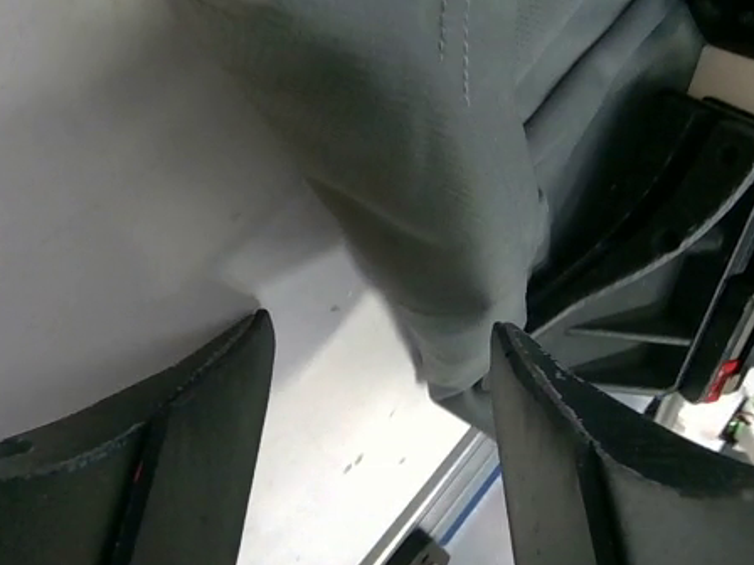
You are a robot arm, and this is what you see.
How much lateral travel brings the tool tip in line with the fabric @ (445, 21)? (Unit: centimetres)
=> right: 1.2
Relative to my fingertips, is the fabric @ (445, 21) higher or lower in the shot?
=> higher
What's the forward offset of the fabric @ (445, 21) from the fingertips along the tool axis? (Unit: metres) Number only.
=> 0.023
